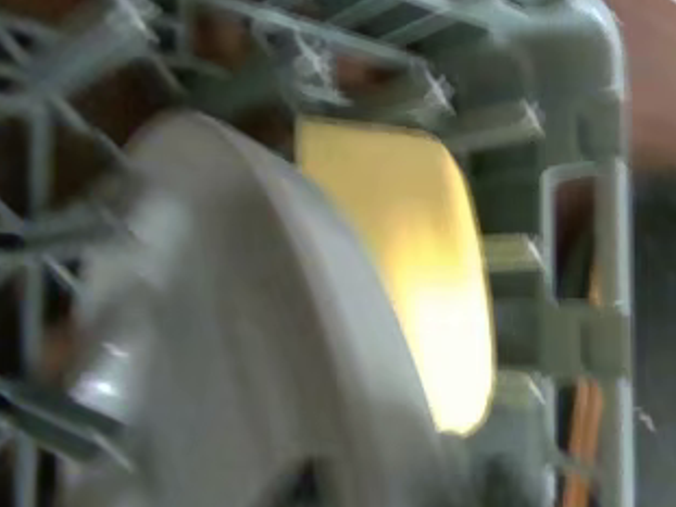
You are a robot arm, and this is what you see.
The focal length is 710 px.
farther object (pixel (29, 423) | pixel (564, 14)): pixel (564, 14)
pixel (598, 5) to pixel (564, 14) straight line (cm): 1.6
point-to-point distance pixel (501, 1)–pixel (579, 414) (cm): 18.2
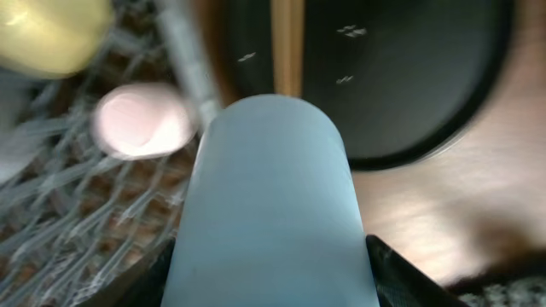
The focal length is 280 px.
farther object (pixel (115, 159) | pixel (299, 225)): pixel (115, 159)
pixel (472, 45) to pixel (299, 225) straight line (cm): 43.8
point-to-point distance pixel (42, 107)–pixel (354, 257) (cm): 38.1
